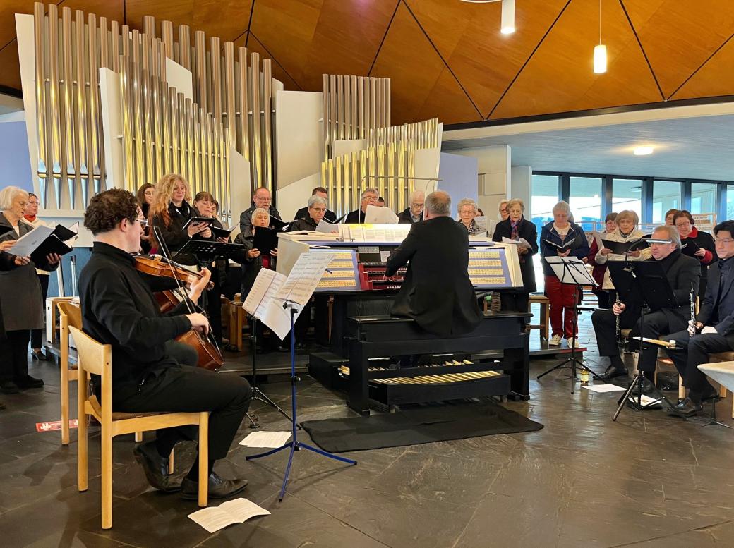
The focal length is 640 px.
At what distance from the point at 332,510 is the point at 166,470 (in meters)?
0.84

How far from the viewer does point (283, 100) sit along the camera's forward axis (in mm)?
9578

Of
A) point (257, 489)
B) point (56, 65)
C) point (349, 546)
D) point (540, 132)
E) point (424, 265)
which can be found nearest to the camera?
point (349, 546)

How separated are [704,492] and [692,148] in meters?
9.99

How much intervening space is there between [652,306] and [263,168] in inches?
240

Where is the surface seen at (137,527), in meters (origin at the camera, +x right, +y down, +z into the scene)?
(-0.96, 1.06, 2.67)

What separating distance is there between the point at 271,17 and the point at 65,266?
4811 mm

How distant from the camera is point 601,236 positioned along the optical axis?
7.88 metres

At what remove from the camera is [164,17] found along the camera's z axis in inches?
350

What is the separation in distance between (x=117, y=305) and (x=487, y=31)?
8324mm

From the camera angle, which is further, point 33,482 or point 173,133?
point 173,133

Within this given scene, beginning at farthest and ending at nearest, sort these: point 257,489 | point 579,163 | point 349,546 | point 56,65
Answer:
point 579,163
point 56,65
point 257,489
point 349,546

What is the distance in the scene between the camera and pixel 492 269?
5531 millimetres

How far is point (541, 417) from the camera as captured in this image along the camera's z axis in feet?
14.4

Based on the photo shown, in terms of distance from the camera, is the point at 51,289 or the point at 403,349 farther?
the point at 51,289

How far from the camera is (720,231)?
461cm

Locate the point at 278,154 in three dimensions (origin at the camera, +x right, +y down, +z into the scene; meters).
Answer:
(-1.32, -1.79, 9.54)

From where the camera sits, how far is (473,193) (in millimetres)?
10781

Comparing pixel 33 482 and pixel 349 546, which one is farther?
pixel 33 482

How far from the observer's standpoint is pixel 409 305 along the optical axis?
4.43m

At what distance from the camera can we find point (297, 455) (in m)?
3.56

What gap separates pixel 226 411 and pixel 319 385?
244 cm

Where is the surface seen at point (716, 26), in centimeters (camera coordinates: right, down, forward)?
(462, -328, 845)
